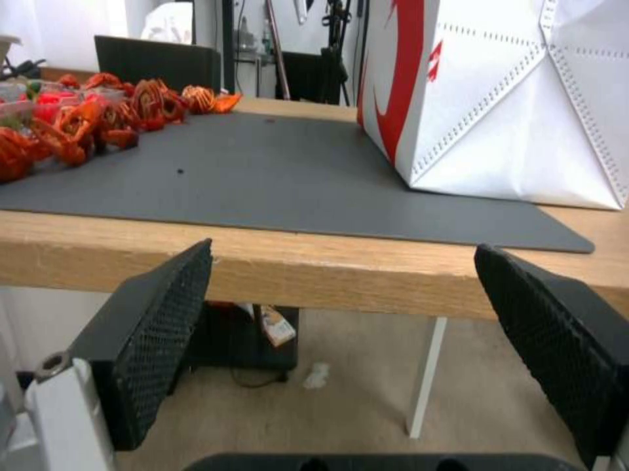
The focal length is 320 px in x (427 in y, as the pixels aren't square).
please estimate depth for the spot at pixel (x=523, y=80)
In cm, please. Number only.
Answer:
25.5
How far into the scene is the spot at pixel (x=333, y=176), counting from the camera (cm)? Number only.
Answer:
29.9
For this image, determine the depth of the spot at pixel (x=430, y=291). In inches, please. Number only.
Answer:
7.1
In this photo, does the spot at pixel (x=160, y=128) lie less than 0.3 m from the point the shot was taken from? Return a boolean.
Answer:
false
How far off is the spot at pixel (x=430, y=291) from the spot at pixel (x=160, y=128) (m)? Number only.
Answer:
0.369
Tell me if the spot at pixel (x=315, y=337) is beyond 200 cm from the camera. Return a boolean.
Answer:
false
